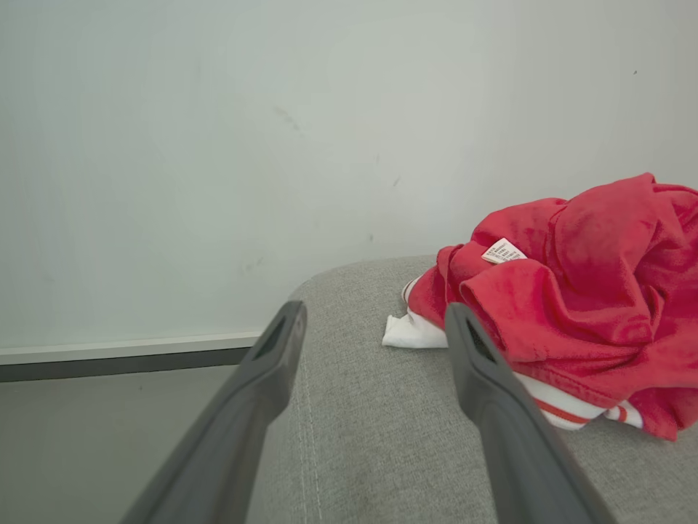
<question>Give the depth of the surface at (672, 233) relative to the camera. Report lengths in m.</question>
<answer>~0.155 meters</answer>
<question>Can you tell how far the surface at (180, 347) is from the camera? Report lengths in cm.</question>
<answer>~62.2 centimeters</answer>
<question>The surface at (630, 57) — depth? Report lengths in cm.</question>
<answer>~51.9 centimeters</answer>
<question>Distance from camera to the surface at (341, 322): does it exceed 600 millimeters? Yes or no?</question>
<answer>No</answer>
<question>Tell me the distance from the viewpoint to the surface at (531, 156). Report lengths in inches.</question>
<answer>~22.6 inches</answer>
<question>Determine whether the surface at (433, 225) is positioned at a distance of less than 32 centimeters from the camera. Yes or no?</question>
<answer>No</answer>
